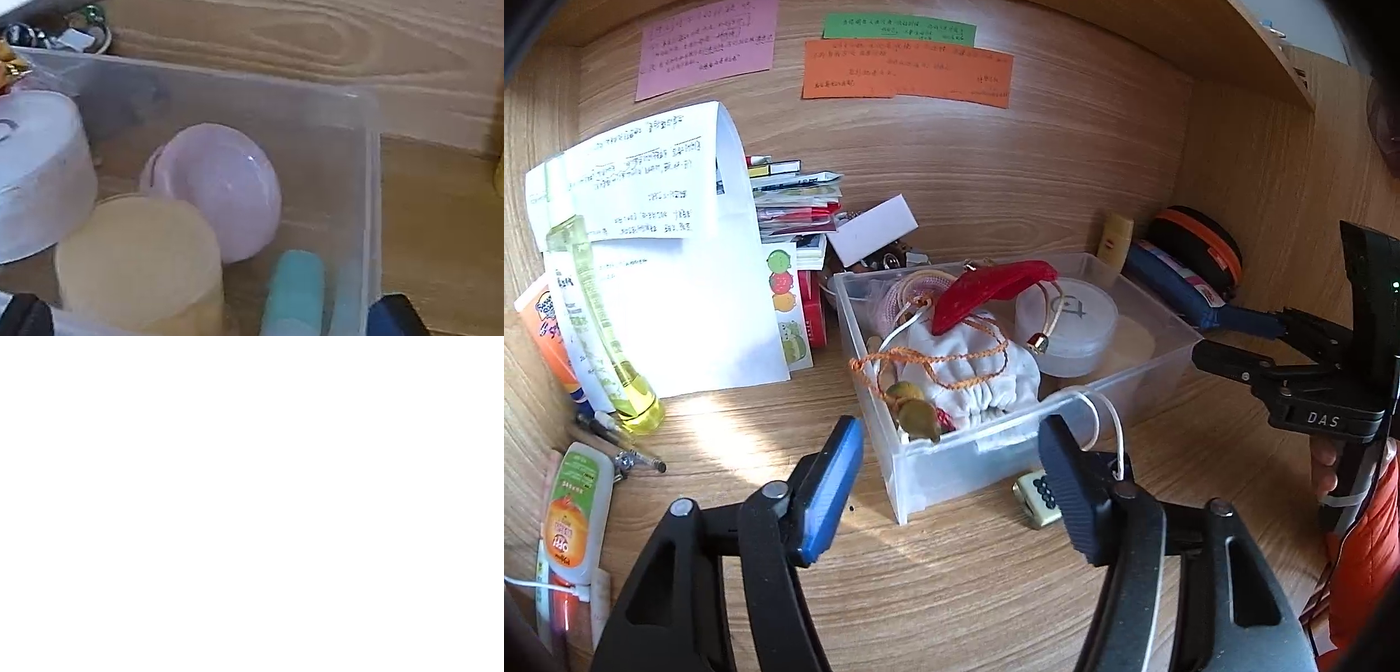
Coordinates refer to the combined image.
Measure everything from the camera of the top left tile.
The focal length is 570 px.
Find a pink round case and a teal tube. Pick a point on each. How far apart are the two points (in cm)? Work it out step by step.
Pink round case: at (216, 177), depth ≈ 24.1 cm
Teal tube: at (289, 306), depth ≈ 23.0 cm
Difference in the image plane ≈ 6.2 cm
Depth difference = 24.1 - 23.0 = 1.1 cm
Total distance = √(difference in the image plane² + depth difference²) = √(6.2² + 1.1²) = 6.3 cm
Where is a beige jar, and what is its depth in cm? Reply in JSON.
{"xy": [137, 264], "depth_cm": 17.4}
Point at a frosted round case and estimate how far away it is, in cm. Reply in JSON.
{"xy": [5, 170], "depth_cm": 16.6}
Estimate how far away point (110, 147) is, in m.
0.309
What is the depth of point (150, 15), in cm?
37.3
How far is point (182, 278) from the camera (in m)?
0.170
